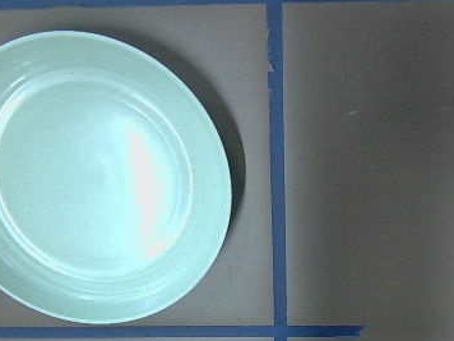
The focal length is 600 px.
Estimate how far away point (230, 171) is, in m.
0.414
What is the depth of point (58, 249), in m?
0.432
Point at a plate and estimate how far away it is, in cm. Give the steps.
Position in the image: (83, 171)
Opposite edges: (82, 32), (82, 322)
Size in pixels = 322 - 32 = 290 px
Actual size: about 19.9 cm
Depth = focal length * actual size / size in pixels = 600 * 19.9 / 290 = 41.2 cm
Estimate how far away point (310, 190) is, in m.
0.418
